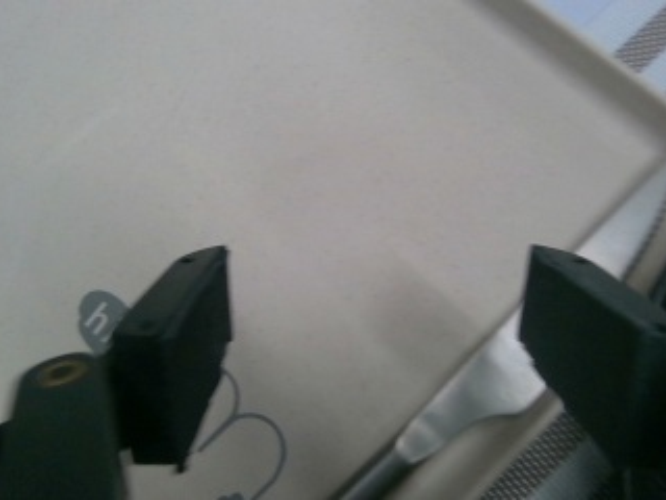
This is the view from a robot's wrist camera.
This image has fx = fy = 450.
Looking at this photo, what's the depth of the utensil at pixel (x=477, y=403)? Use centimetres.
Estimated at 13.7 centimetres.
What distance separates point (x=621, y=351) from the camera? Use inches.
It's 2.7 inches away.
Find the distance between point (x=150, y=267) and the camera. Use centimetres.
It's about 16.1 centimetres away.
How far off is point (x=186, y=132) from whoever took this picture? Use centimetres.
Estimated at 17.0 centimetres.
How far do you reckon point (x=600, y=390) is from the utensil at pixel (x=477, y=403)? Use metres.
They're about 0.067 metres apart.
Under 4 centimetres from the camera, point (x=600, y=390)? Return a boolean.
False
